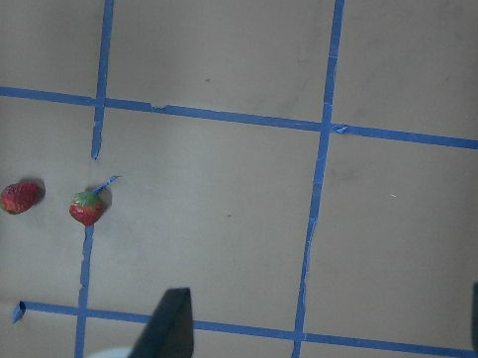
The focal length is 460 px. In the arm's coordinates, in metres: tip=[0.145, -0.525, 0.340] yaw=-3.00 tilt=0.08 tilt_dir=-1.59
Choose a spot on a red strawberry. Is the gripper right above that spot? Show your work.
Red strawberry: pixel (19, 196)
Spot straight below the gripper: (305, 177)
Error right in the image: about -0.298 m
Error up in the image: about -0.010 m
Image right, in the arm's axes = (cos(yaw), sin(yaw)) = (cos(-3.00), sin(-3.00)) = (-0.990, -0.141)
Image up, in the arm's axes = (-sin(yaw), cos(yaw)) = (0.141, -0.990)
Move = error right * image right + error up * image up = -0.298 * (-0.990, -0.141) + (-0.010) * (0.141, -0.990) = (0.294, 0.052) m
Target = tip + move = (0.145, -0.525) + (0.294, 0.052) = (0.439, -0.473) m
Distance to move = sqrt(0.294^2 + 0.052^2) = 0.299 m
Lined up (within 0.02 m)? 0.299 >= 0.02, so no
